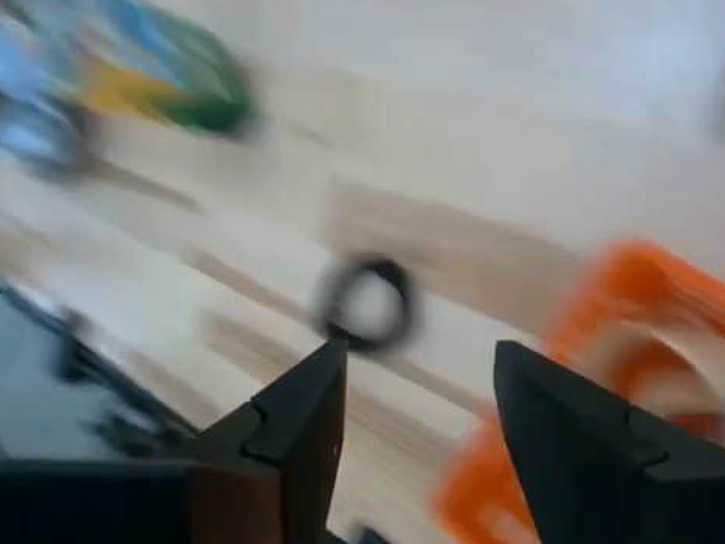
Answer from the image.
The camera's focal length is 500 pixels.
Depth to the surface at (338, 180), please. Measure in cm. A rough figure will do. Roughly 27 cm.
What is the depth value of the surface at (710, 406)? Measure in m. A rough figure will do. Roughly 0.14 m.
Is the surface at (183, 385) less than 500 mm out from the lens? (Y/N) Y.
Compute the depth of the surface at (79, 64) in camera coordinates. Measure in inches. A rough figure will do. Roughly 9 in.
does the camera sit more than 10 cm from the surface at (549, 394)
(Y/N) N.
